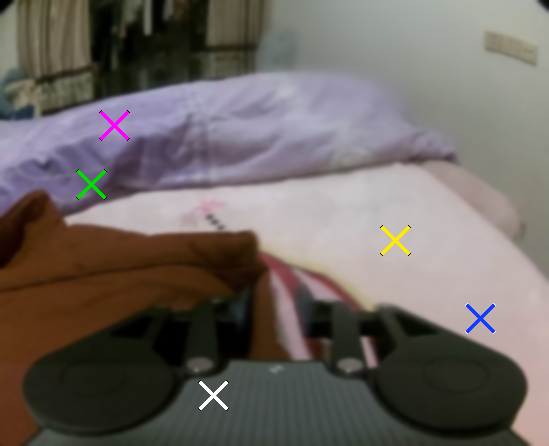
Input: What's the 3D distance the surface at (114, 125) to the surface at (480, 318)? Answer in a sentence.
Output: Measured in 3D, the distance from the surface at (114, 125) to the surface at (480, 318) is 527 mm.
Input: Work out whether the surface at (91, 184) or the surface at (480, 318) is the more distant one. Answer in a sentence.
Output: Of the pair the surface at (91, 184) and the surface at (480, 318), the one farther out is the surface at (91, 184).
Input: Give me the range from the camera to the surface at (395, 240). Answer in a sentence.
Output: In this image, the depth of the surface at (395, 240) is roughly 230 mm.
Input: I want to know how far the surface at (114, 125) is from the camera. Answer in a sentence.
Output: The surface at (114, 125) sits 324 mm from the camera.
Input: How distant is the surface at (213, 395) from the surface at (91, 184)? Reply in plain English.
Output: Straight-line distance, the surface at (91, 184) to the surface at (213, 395): 329 mm.
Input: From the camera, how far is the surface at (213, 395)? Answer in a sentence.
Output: The surface at (213, 395) is at a depth of 46 mm.
